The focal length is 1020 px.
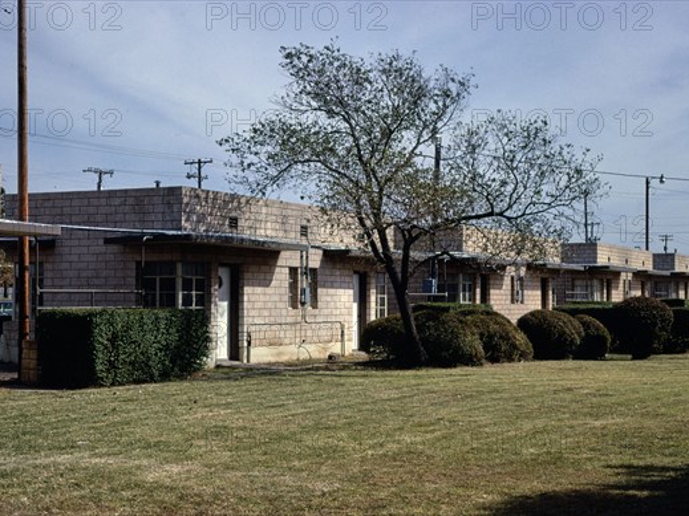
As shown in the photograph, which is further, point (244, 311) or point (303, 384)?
point (244, 311)

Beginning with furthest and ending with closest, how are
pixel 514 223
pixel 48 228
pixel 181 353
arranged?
1. pixel 514 223
2. pixel 181 353
3. pixel 48 228

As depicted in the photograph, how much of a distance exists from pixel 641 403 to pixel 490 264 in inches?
426

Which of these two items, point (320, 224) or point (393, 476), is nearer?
point (393, 476)

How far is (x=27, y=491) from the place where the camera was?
30.1ft

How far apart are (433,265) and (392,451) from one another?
876 inches

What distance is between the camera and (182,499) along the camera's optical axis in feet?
29.4

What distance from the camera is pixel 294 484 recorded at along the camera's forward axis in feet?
31.6

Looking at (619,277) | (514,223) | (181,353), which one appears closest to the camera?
(181,353)

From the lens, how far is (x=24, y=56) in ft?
67.4

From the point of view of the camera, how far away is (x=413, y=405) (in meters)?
16.4

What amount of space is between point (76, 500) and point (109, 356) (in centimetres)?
1039

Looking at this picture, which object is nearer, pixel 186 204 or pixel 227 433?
pixel 227 433

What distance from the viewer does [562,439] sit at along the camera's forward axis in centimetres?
1280

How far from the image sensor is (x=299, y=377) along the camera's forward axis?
71.1ft

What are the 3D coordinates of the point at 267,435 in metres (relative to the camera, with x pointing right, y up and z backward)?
(-0.97, -2.24, -12.81)

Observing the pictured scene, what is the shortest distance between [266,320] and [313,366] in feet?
6.87

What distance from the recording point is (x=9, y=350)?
79.3 ft

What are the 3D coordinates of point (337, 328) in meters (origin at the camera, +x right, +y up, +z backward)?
(-0.19, -2.06, -29.81)

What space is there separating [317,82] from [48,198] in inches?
278

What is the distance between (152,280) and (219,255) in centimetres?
177

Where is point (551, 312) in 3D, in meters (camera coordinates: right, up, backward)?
(6.35, -1.67, -31.24)

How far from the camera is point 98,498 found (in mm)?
8966
